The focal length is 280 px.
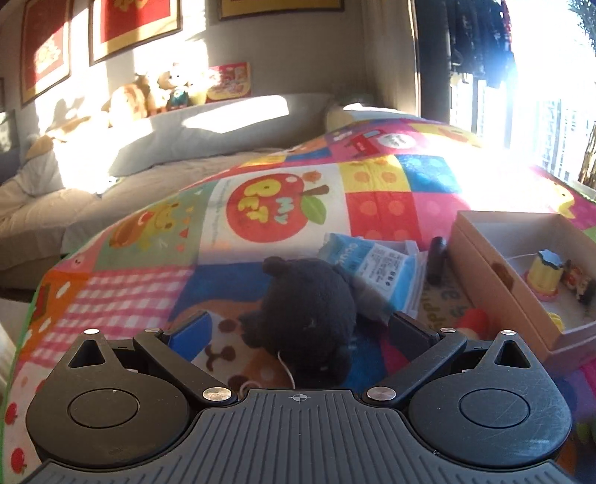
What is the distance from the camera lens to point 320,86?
1311 mm

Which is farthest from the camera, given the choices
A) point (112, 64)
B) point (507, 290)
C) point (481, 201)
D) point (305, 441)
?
point (112, 64)

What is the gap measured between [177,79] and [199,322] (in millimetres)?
1606

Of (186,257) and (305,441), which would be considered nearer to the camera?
(305,441)

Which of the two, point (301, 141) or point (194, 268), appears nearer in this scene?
point (194, 268)

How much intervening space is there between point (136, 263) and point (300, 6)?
154.6 centimetres

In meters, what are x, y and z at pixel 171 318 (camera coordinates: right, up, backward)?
(-0.129, -0.074, -0.254)

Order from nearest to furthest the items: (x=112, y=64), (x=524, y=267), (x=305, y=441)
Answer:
1. (x=305, y=441)
2. (x=524, y=267)
3. (x=112, y=64)

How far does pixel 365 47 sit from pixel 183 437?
5.302ft

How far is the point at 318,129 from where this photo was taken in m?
1.234

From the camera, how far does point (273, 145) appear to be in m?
1.253

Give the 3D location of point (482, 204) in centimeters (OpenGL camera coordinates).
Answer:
(28.7, 6.5, -36.7)

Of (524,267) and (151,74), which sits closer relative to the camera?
(524,267)

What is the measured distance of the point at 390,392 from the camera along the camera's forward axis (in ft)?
0.202

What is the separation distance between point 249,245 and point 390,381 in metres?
0.301

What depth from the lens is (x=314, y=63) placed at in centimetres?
125.6

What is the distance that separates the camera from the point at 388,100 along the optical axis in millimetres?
1063

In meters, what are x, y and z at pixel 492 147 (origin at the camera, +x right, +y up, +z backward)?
(0.428, 0.217, -0.480)

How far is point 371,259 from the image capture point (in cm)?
25.0

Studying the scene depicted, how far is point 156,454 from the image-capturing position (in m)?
0.038

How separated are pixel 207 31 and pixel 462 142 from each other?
1.475m

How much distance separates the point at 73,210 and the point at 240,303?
3.717ft

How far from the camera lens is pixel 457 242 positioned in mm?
280
